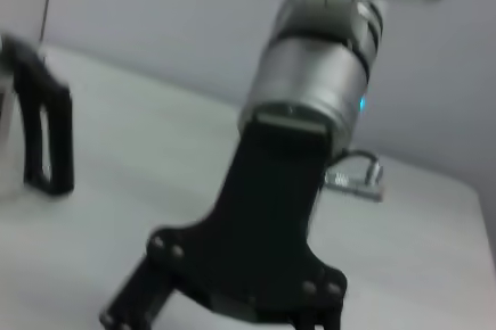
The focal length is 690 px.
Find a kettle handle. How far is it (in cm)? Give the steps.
Location: (39, 90)
Opposite edges: (29, 45), (58, 196)
Span in the image = √((58 - 29)² + (196 - 45)²) = 154 px
True span ≈ 11.5 cm
Depth = focal length × true span / span in the image = 690 × 11.5 / 154 = 51.5 cm
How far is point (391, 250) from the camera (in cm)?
63.5
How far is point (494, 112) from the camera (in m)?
0.821
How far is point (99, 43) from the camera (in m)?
0.930
